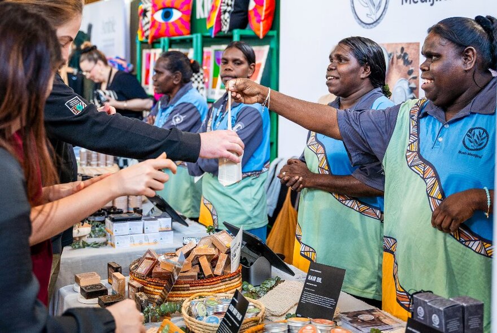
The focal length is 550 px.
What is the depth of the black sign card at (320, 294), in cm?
168.2
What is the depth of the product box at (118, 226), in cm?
274.0
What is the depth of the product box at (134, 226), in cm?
278.5
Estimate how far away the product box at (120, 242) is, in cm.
274.4
